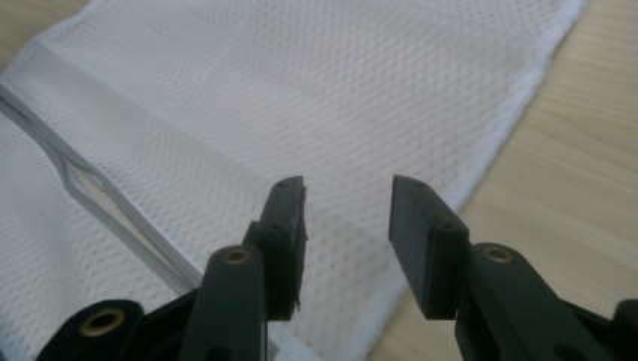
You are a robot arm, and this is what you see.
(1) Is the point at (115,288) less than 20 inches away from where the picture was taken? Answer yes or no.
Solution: Yes.
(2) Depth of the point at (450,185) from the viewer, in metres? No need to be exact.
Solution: Approximately 0.17 metres.
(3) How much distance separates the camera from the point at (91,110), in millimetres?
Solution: Somewhere near 256 millimetres.
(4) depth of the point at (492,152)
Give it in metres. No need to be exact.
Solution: Around 0.17 metres.
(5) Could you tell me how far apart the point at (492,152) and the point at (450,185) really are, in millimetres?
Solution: Looks like 28 millimetres.
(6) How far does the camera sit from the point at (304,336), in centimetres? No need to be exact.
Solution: Estimated at 15 centimetres.
